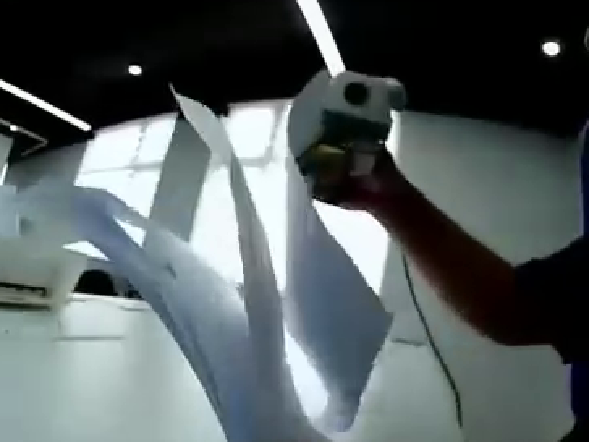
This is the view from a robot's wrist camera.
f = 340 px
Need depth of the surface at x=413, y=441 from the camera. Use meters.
0.29 meters

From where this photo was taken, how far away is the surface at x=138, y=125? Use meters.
3.36 meters

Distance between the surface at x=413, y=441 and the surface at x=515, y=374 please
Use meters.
2.34 meters

